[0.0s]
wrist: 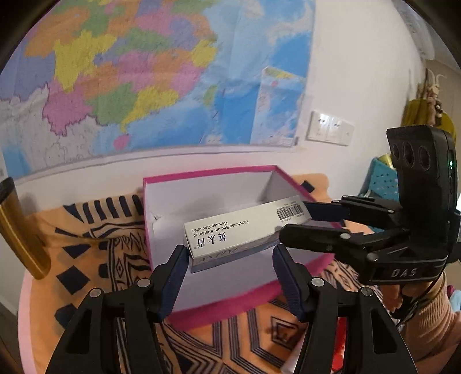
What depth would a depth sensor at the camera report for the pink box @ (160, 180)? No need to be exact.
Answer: 0.29 m
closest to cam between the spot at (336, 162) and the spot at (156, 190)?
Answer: the spot at (156, 190)
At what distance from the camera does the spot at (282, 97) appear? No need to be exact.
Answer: 0.33 m
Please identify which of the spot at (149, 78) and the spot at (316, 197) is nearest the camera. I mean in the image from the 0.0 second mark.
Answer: the spot at (149, 78)
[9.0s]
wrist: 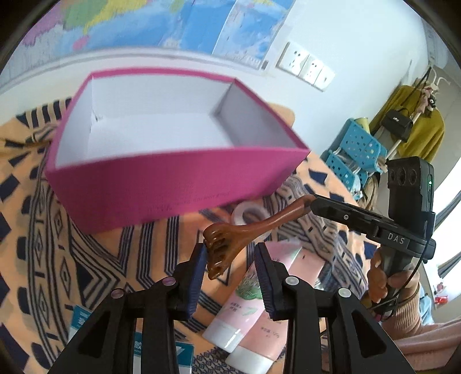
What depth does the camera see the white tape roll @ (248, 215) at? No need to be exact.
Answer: 0.24 m
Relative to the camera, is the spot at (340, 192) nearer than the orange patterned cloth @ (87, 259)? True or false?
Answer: false
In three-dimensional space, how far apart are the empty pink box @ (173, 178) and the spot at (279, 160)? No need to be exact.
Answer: 0.12 m
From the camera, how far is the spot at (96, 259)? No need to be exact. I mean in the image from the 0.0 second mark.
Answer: 0.24 m
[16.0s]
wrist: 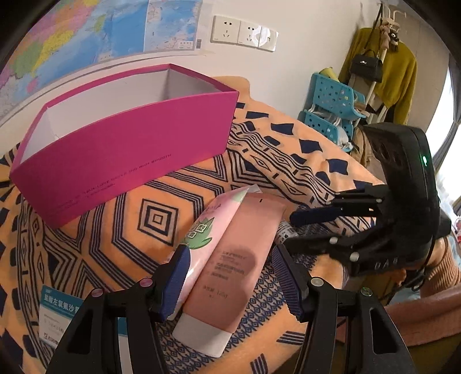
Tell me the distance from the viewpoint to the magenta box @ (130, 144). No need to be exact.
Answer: 0.15 m
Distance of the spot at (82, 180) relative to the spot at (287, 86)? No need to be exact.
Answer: 0.74 m
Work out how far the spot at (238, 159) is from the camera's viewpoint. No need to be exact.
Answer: 0.26 m
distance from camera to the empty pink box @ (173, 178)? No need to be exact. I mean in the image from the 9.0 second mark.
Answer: 0.14 m
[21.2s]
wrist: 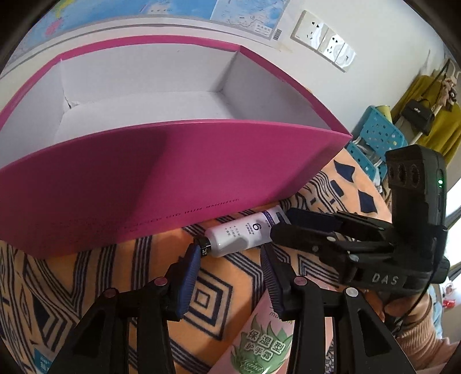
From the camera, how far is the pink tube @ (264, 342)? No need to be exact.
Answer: 0.09 m
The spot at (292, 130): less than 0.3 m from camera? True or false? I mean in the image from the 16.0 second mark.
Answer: false
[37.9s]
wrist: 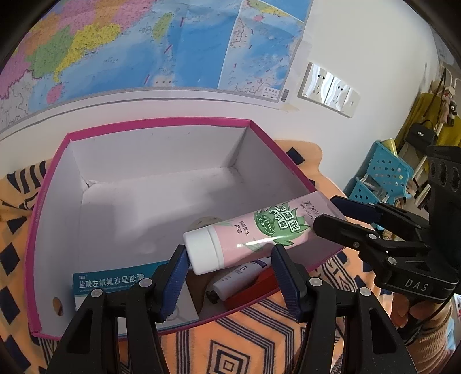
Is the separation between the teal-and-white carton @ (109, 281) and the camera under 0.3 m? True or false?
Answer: true
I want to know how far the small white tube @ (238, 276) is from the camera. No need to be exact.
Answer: 0.18 m
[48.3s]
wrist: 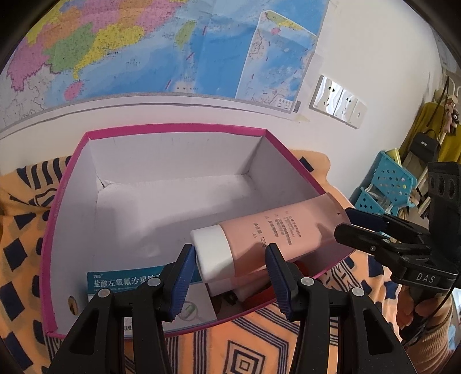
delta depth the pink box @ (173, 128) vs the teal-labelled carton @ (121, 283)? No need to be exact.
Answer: 0.10 m
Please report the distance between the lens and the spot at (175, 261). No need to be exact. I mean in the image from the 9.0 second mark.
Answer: 0.17 m
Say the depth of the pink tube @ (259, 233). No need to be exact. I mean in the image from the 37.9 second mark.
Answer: 0.13 m
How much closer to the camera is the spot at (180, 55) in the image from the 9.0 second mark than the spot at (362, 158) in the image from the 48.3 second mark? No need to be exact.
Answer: 0.29 m
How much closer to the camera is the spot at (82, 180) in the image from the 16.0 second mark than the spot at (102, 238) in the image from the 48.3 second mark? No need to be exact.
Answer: 0.05 m
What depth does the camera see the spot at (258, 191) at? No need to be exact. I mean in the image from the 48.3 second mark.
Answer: 0.32 m
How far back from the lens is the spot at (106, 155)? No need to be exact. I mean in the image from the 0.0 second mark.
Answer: 0.26 m
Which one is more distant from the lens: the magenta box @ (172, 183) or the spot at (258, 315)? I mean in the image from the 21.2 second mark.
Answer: the spot at (258, 315)
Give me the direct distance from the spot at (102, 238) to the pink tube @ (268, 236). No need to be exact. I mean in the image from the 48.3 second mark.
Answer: 0.20 m
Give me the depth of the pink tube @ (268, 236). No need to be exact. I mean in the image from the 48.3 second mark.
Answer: 0.13 m
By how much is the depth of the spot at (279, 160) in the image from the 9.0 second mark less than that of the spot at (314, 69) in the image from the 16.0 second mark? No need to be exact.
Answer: 0.38 m
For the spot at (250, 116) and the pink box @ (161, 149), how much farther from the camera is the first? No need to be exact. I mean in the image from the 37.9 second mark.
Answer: 0.06 m
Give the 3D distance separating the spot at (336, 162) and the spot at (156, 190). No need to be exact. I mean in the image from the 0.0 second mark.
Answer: 0.58 m
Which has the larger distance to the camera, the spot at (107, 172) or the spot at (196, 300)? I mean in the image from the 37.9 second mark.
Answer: the spot at (107, 172)
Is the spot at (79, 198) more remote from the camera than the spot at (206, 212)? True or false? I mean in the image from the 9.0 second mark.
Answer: false
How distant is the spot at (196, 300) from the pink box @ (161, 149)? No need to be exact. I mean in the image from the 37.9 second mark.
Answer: 0.21 m
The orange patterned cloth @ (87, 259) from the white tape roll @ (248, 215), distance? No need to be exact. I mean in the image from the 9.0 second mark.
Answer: 0.21 m
